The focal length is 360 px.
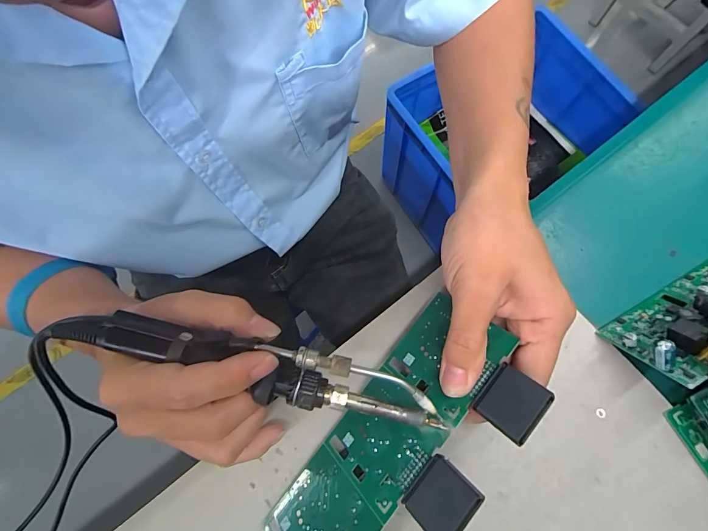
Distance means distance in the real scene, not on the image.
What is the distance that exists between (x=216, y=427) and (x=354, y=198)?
347mm

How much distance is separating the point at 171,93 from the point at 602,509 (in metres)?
0.39

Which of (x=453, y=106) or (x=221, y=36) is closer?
(x=221, y=36)

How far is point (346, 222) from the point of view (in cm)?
46.8

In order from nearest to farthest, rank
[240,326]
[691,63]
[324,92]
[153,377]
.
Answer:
[153,377], [240,326], [324,92], [691,63]

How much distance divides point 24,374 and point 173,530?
112.2 centimetres

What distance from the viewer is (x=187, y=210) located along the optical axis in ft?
1.07

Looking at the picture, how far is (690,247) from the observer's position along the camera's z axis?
26.8cm

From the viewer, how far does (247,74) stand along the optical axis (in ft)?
0.83

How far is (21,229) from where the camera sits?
0.26 meters

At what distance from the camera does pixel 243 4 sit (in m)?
0.22

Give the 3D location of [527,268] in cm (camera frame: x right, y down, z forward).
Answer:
(9.4, 0.2, 19.6)

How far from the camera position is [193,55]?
0.23m

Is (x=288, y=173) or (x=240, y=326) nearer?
(x=240, y=326)

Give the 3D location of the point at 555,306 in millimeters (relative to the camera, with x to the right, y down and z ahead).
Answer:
(107, 22, 192)

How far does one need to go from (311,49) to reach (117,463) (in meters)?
0.92

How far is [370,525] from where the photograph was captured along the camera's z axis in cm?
19.4

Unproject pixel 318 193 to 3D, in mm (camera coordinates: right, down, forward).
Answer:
(-42, -85, 428)

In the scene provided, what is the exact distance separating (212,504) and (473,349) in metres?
0.20

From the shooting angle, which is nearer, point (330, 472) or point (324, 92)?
point (330, 472)

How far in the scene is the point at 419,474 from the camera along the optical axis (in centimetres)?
19.3

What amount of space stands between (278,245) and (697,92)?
1.296 feet

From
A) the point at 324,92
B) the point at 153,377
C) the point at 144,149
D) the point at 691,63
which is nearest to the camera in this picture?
the point at 153,377
